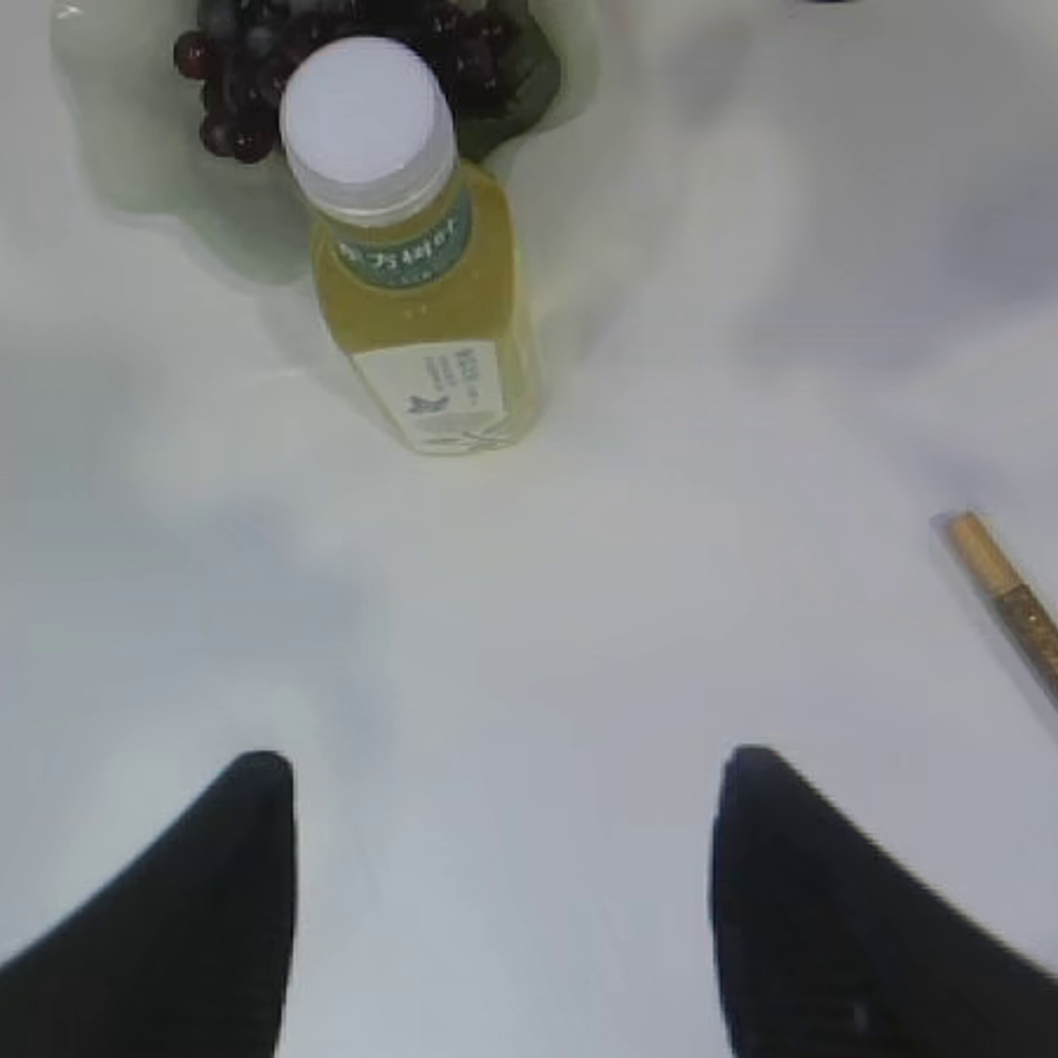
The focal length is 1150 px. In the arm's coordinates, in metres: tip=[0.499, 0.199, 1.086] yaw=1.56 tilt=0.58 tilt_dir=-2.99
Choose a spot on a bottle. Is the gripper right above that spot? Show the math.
Bottle: at (414, 233)
Going straight down, the gripper lands at: (576, 784)
Error right in the picture ~ -0.037 m
Error up in the picture ~ 0.140 m
Picture right, in the arm's axes = (cos(yaw), sin(yaw)) = (cos(1.56), sin(1.56)) = (0.011, 1.000)
Picture up, in the arm's axes = (-sin(yaw), cos(yaw)) = (-1.000, 0.011)
Move = error right * picture right + error up * picture up = -0.037 * (0.011, 1.000) + 0.140 * (-1.000, 0.011) = (-0.140, -0.035) m
Target = tip + move = (0.499, 0.199) + (-0.140, -0.035) = (0.359, 0.164) m
Distance to move = sqrt((-0.140)**2 + (-0.035)**2) = 0.144 m
Lined up (within 0.02 m)? 0.144 >= 0.02, so no
